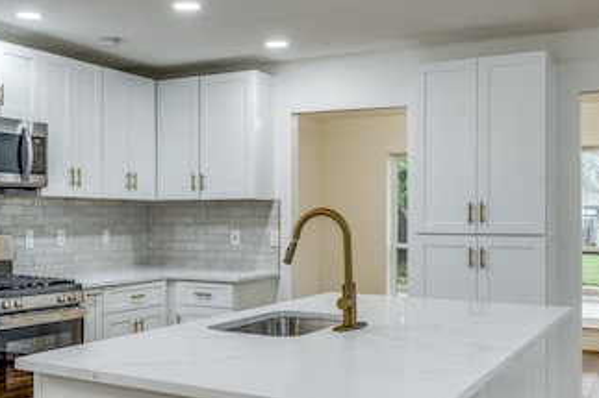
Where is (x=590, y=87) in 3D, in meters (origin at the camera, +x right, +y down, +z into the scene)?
(1.65, -0.64, 4.75)

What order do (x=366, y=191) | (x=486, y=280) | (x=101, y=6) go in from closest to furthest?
(x=101, y=6), (x=486, y=280), (x=366, y=191)

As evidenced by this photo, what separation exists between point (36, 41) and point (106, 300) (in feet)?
5.41

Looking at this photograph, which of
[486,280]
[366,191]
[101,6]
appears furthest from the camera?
[366,191]

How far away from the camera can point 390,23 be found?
437 cm

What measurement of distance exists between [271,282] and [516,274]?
5.46ft

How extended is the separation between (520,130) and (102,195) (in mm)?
2534

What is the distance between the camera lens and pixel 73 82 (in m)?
4.58

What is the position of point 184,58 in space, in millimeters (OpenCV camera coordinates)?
(-780, -954, 5151)

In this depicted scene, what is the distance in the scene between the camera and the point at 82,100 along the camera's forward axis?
15.3ft

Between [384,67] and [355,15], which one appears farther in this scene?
[384,67]

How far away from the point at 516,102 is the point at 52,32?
2663mm

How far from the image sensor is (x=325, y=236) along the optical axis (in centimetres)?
732

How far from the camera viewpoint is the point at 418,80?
4.82 meters

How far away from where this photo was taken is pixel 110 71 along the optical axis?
493 cm

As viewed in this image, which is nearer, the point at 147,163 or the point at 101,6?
the point at 101,6

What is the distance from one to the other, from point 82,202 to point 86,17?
156 cm

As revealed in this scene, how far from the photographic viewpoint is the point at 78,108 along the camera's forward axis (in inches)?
182

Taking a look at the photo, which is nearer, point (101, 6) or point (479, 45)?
point (101, 6)

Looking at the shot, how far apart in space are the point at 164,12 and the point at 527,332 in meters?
2.40

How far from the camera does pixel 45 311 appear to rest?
3869 millimetres

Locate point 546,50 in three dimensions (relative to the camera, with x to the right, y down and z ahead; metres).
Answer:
(1.39, -0.85, 4.69)

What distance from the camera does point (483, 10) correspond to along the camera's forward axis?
4.18m
